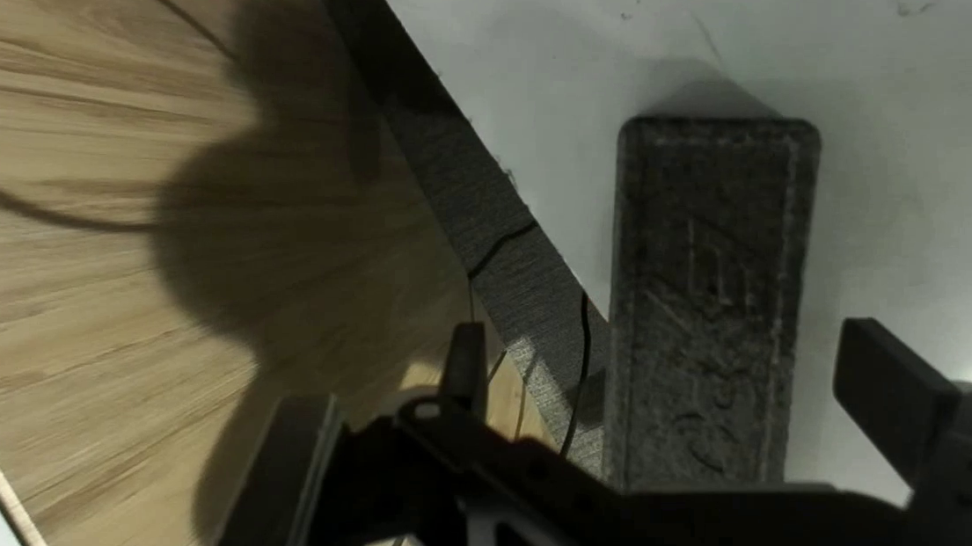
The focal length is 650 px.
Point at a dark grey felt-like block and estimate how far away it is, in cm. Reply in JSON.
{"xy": [715, 190], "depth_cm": 16.0}
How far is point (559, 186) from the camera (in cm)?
19.7
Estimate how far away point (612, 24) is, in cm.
18.8
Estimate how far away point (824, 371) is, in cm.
19.6
